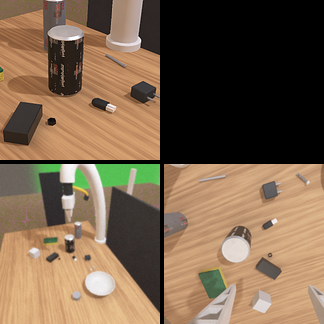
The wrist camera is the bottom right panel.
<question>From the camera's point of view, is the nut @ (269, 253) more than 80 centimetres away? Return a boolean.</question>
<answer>false</answer>
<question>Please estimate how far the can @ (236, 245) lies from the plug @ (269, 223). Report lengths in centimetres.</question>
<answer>approx. 13.9 centimetres</answer>
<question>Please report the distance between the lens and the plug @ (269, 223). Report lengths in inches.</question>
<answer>approx. 14.6 inches</answer>
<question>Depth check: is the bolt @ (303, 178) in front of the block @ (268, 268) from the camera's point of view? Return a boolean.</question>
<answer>true</answer>
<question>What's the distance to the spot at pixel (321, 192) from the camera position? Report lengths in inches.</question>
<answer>approx. 13.5 inches</answer>
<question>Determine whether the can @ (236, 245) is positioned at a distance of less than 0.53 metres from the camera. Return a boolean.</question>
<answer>true</answer>
